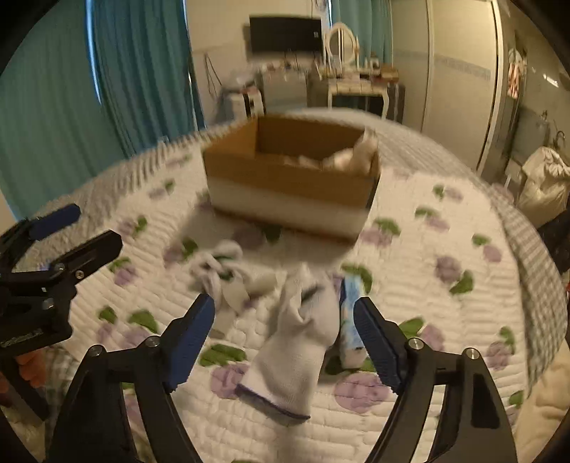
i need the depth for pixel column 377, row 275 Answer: Around 245 mm.
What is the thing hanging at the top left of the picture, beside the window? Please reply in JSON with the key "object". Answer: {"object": "curtain"}
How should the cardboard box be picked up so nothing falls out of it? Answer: Keep it upright, supporting the bottom.
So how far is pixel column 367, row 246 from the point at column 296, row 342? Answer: Around 183 mm.
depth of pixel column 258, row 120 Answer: Around 368 mm.
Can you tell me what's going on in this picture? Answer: A robot gripper is held over a bed with a floral quilt, where some crumpled whitish items, a small blue patterned item and an open cardboard box are lying.
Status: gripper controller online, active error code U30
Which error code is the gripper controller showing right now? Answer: The gripper controller is showing error code U30.
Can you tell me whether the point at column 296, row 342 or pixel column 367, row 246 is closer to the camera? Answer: The point at column 296, row 342.
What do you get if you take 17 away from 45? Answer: It's 28.
